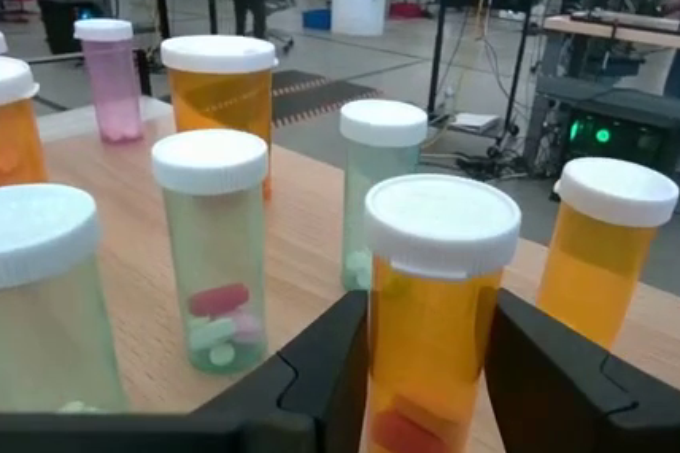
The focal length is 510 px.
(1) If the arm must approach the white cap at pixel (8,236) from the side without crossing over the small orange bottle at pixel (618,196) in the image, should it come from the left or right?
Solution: Left.
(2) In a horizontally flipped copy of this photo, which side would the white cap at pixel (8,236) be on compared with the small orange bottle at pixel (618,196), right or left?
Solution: Right.
